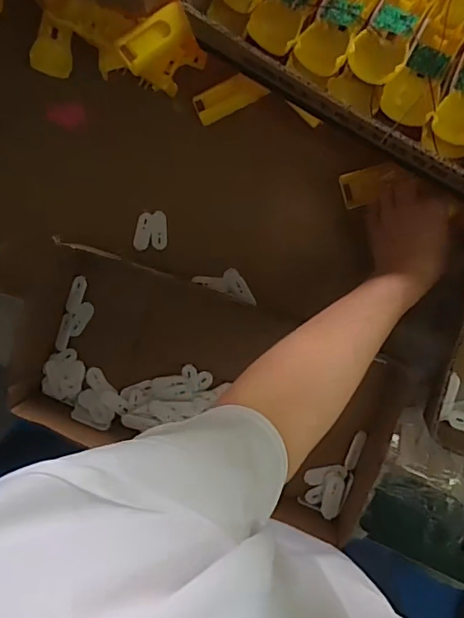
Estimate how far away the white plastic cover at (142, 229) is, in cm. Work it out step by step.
Edges: (147, 212), (139, 251)
True span ≈ 5.2 cm
Apparent span = √((147 - 139)² + (251 - 212)²) = 40 px
Focal length ≈ 500 px
Depth = focal length × true span / apparent span = 500 × 5.2 / 40 = 65.0 cm
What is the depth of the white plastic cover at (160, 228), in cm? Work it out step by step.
Edges: (159, 210), (159, 250)
True span ≈ 5.1 cm
Apparent span = 250 - 210 = 40 px
Depth = focal length × true span / apparent span = 500 × 5.1 / 40 = 63.8 cm
